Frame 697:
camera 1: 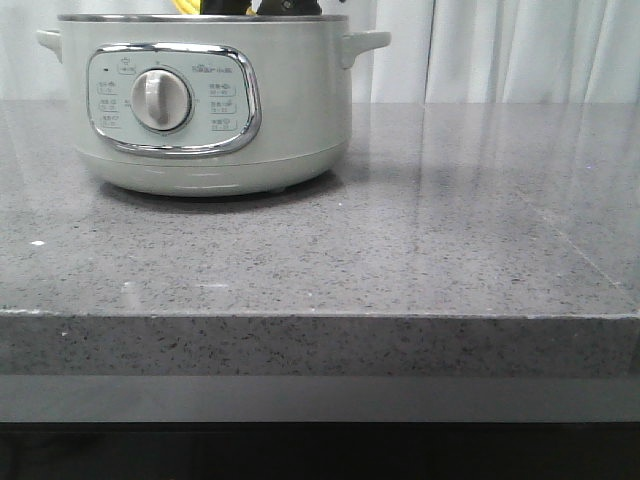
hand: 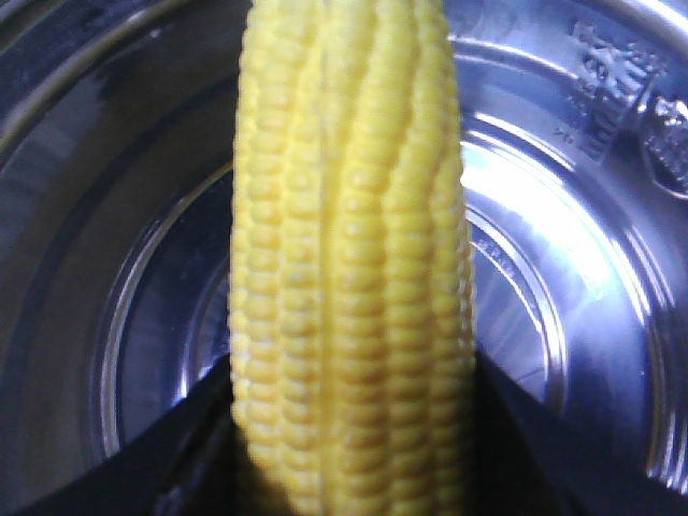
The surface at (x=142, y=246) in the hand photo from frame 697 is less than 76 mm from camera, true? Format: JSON {"result": false}
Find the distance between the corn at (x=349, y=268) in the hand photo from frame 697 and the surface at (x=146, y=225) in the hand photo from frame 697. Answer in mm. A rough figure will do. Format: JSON {"result_mm": 127}
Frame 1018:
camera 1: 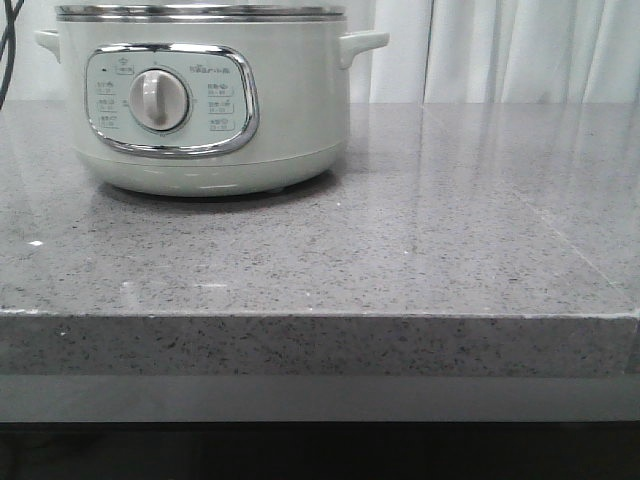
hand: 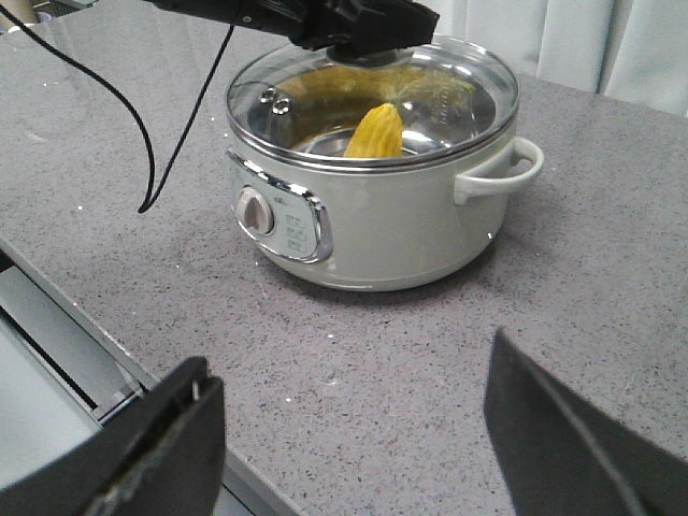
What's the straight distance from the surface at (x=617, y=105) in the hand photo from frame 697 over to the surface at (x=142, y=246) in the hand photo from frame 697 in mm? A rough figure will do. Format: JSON {"result_mm": 156}
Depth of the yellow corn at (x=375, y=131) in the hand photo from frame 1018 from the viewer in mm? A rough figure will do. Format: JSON {"result_mm": 474}
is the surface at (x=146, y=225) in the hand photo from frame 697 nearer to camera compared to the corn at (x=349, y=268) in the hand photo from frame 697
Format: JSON {"result": false}
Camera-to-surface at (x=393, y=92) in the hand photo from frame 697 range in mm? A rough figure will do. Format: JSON {"result_mm": 86}
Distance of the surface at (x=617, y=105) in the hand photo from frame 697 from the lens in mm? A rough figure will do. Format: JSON {"result_mm": 141}
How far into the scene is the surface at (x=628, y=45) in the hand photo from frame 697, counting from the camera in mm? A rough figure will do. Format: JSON {"result_mm": 130}
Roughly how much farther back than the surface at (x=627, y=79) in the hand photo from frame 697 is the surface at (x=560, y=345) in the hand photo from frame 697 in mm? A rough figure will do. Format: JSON {"result_mm": 38}
